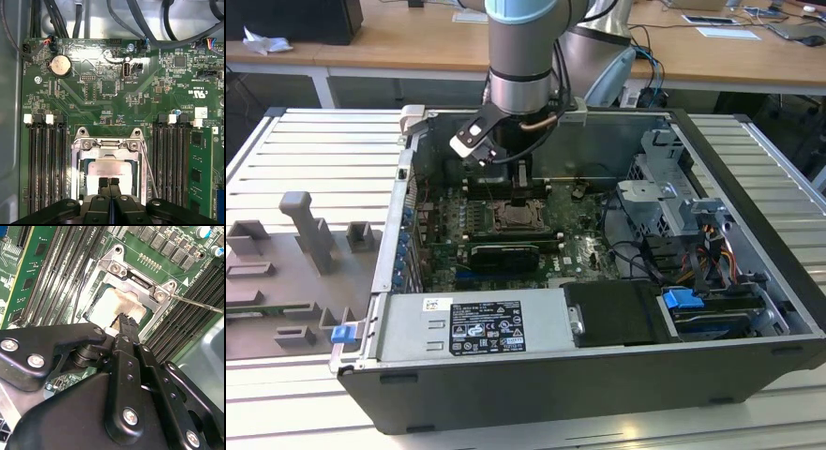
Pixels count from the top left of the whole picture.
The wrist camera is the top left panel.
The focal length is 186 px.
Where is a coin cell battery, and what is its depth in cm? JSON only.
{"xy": [61, 65], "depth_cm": 18.4}
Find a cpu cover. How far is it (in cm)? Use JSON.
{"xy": [107, 146], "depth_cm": 18.2}
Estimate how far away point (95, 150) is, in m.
0.181
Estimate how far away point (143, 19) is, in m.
0.147
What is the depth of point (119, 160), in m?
0.181
